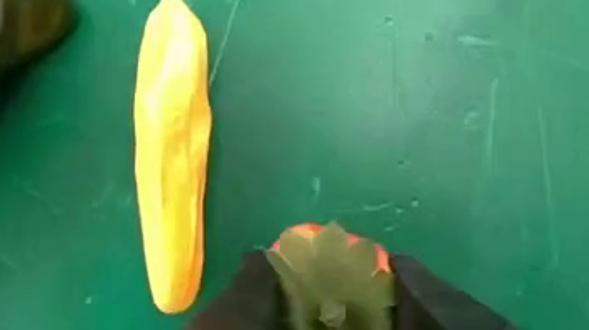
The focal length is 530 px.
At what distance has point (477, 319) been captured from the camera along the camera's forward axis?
0.248 feet

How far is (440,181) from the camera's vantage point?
0.117 metres

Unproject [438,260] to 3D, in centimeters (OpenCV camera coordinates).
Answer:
(3.1, 2.1, 11.6)

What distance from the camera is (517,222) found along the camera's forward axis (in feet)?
0.384

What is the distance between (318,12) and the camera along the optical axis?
119mm

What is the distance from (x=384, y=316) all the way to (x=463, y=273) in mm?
33

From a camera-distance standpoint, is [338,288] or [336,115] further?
[336,115]

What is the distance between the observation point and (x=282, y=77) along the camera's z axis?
0.386 ft

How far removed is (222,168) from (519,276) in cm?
6.9

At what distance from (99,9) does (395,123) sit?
0.070 metres

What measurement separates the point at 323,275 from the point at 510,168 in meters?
0.053

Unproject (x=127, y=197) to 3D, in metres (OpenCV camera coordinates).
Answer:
(-0.037, 0.007, 0.116)

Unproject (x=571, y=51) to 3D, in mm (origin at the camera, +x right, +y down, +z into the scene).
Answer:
(61, -25, 119)

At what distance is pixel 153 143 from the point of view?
104 millimetres

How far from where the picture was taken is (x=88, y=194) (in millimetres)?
116

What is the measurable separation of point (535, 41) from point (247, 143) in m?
0.067

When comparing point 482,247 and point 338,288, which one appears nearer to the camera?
point 338,288

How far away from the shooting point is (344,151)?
0.117 metres

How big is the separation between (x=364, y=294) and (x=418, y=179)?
35mm

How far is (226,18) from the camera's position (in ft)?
0.387

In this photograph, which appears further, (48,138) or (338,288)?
(48,138)
